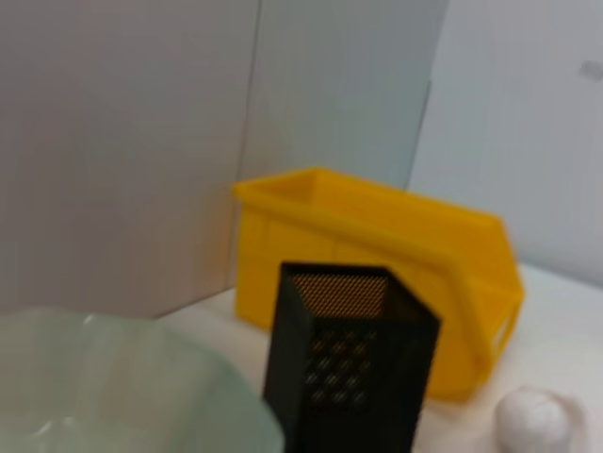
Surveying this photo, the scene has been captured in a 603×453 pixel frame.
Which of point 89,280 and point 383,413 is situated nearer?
point 383,413

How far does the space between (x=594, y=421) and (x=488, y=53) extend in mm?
502

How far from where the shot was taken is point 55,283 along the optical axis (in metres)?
0.379

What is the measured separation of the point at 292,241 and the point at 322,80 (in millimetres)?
212

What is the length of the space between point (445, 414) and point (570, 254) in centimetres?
44.7

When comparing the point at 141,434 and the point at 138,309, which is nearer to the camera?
the point at 141,434

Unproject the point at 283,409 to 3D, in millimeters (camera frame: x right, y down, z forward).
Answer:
(-7, 100, 319)

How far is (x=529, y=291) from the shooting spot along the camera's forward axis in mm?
675

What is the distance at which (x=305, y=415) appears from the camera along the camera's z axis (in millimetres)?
296

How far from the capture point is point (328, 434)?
304 mm

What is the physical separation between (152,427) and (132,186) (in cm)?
16.8

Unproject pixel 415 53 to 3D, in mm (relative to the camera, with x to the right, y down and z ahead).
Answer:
(155, -225, 739)

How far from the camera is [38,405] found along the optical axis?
1.072 ft

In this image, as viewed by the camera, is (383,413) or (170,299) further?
(170,299)

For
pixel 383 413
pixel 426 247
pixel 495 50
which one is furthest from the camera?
pixel 495 50

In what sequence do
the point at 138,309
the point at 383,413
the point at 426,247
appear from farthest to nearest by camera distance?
the point at 138,309 > the point at 426,247 > the point at 383,413

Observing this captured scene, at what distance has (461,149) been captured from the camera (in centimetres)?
80.3

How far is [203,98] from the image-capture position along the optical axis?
442 mm

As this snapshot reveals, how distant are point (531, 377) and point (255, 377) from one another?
235mm

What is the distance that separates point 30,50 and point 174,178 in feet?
0.480

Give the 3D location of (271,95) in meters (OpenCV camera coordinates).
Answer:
(-0.021, -0.119, 0.513)

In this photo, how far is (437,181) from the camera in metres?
0.828

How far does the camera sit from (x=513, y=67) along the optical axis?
2.467ft
